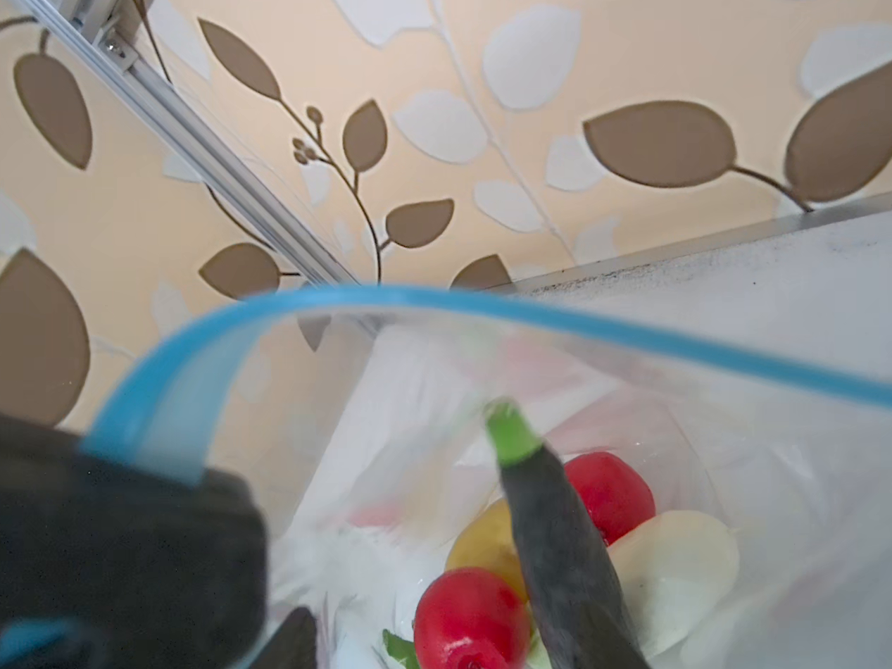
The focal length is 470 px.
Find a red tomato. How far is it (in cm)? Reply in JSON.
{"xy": [473, 625], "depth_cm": 23.7}
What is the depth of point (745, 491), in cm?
27.8
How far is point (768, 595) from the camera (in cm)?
24.6
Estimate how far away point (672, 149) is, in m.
0.375
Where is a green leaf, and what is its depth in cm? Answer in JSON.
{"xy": [398, 648], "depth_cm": 35.6}
